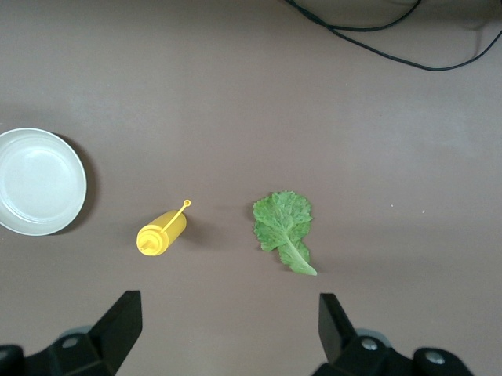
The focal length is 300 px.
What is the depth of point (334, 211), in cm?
59.2
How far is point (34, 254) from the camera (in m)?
0.593
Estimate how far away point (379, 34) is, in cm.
55.4
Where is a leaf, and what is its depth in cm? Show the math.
Position in the image: (284, 227)
Opposite edges: (281, 192), (286, 266)
Apparent size = sqrt((286 - 281)^2 + (266 - 192)^2) = 74 px
Real size ≈ 14.0 cm
Distance = focal length * real size / apparent size = 300 * 14.0 / 74 = 56.8 cm
